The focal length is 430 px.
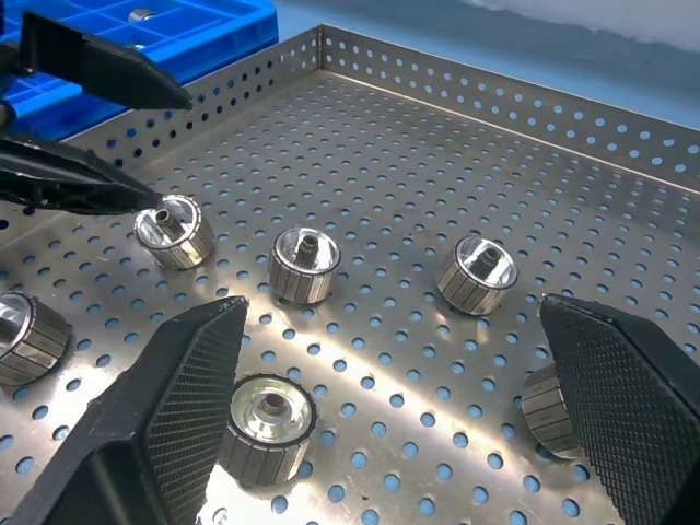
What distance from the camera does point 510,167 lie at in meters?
0.336

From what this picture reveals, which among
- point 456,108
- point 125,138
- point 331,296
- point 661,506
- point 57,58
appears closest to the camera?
point 661,506

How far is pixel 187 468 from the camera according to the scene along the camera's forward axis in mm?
69

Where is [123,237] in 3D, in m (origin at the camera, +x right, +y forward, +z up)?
(-0.137, 0.265, 0.016)

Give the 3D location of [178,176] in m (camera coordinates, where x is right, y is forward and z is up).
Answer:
(-0.119, 0.309, 0.062)

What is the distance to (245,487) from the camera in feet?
0.563

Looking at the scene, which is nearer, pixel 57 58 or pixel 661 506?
pixel 661 506

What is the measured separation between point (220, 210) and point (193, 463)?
9.18 inches

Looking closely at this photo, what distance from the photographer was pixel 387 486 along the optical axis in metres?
0.177

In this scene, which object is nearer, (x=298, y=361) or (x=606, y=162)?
(x=298, y=361)

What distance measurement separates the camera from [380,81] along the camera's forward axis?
412mm

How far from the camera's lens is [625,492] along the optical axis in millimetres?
71

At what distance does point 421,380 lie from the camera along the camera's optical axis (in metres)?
0.209

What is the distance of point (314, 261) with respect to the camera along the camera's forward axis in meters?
0.226

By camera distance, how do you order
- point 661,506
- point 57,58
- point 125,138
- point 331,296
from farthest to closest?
point 125,138, point 331,296, point 57,58, point 661,506

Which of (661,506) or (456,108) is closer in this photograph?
(661,506)

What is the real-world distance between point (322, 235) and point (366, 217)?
6.2 centimetres

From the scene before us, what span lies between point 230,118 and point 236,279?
0.591 feet

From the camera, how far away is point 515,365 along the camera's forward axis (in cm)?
21.9

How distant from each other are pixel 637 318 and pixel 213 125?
342mm

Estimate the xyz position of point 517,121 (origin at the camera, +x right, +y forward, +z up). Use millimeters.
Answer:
(148, 368, 121)

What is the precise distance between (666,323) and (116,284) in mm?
312

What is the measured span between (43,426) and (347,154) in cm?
25.4
